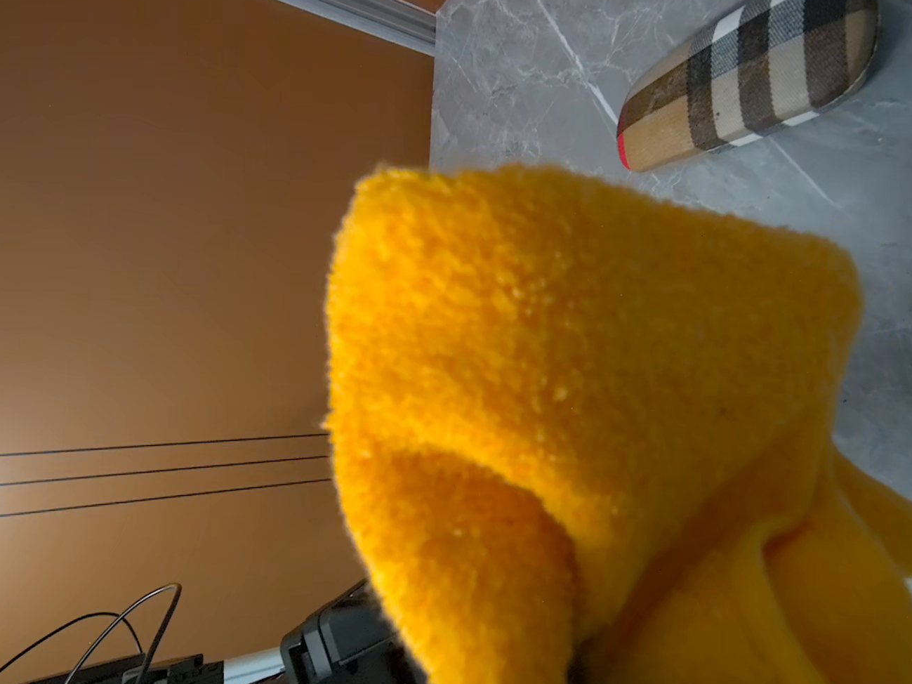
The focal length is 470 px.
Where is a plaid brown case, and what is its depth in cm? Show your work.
Position in the image: (778, 60)
Edges: (721, 18), (776, 128)
Apparent size = sqrt((776 - 721)^2 + (128 - 18)^2) = 123 px
Real size ≈ 6.6 cm
Distance = focal length * real size / apparent size = 470 * 6.6 / 123 = 25.2 cm
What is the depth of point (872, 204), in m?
0.230
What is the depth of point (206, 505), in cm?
71.0
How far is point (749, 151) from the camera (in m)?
0.286
